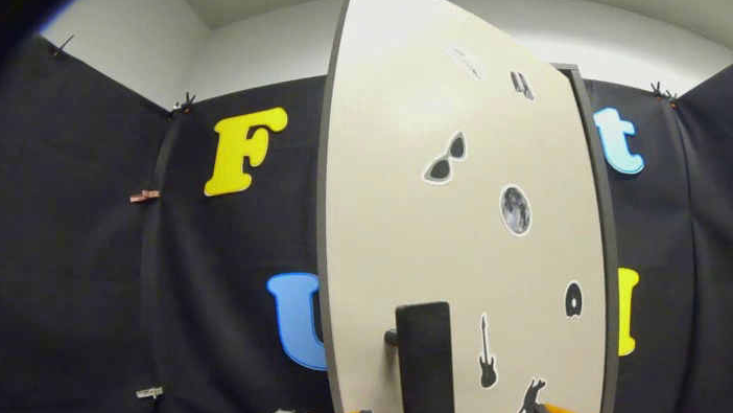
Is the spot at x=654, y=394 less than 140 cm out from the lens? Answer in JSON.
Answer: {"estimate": true}
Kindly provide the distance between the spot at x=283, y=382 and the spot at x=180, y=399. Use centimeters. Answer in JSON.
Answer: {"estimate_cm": 37.8}
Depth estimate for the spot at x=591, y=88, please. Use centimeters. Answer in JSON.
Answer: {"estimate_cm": 89.7}
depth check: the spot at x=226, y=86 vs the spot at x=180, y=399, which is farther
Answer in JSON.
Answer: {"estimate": "spot at x=226, y=86"}
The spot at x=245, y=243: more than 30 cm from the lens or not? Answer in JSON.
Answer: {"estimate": true}
